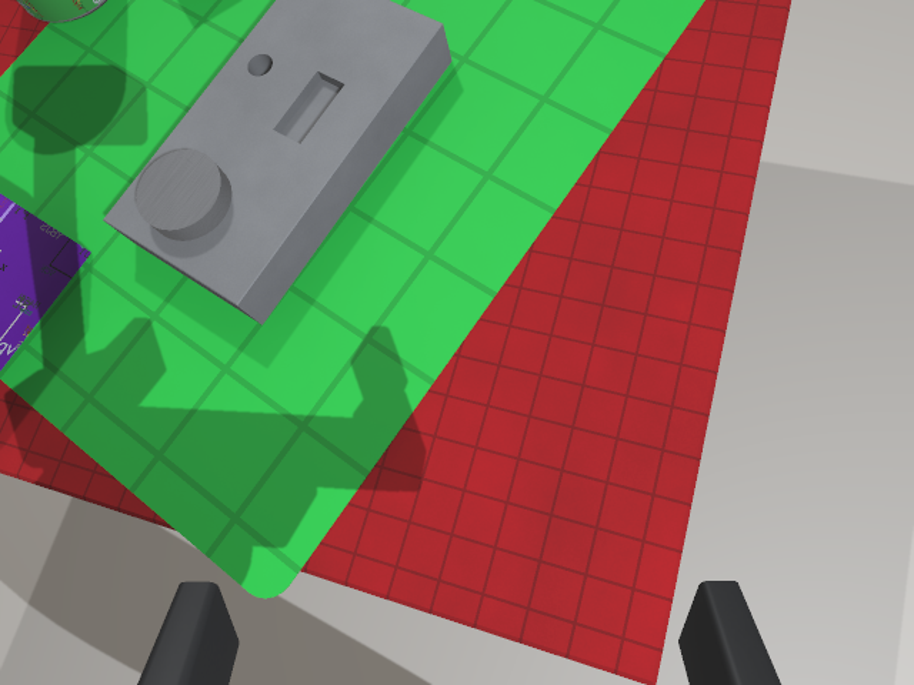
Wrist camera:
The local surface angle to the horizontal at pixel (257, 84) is 0°.
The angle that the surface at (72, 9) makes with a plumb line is 1°.
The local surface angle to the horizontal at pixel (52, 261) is 90°.
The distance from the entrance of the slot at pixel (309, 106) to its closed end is 0.6 centimetres.
